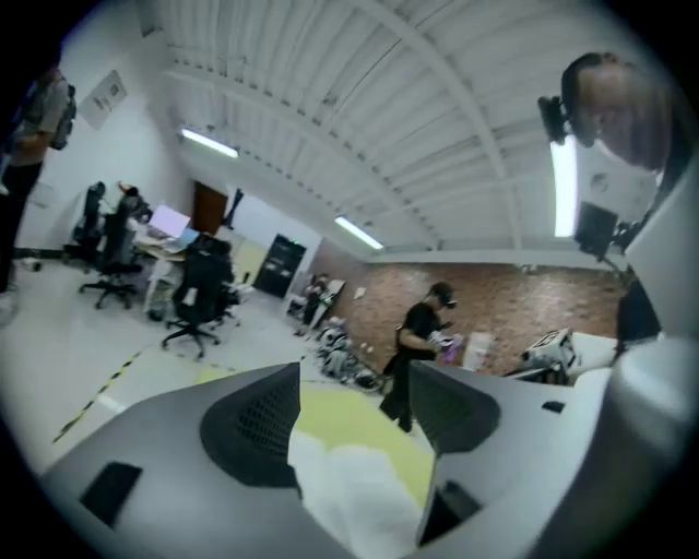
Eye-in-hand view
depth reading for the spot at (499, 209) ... 1.71 m
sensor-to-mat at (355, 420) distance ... 0.47 m
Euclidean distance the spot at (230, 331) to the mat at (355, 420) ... 2.60 m
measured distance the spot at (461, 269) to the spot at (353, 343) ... 2.93 m
